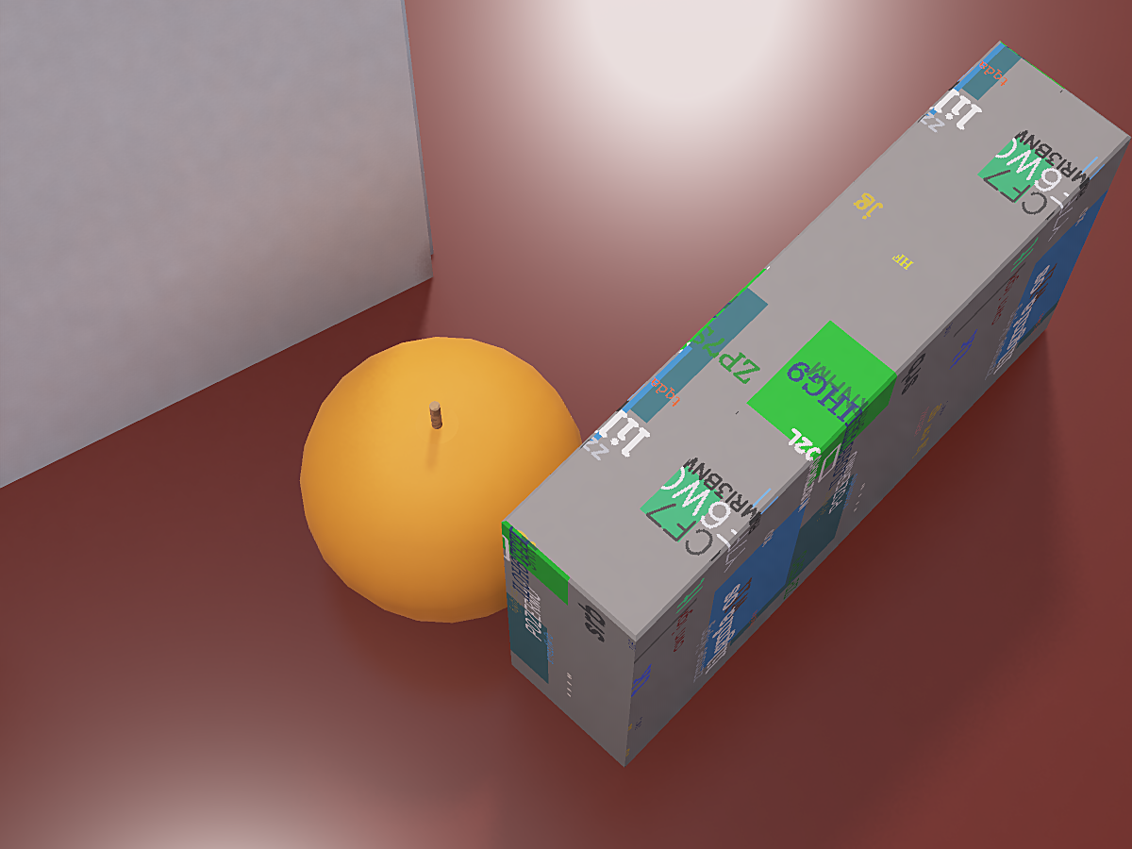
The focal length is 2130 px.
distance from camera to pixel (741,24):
62.6cm
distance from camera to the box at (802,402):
46.6cm
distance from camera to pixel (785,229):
59.7cm
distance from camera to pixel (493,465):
49.9cm
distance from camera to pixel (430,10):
62.8cm
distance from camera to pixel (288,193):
51.7cm
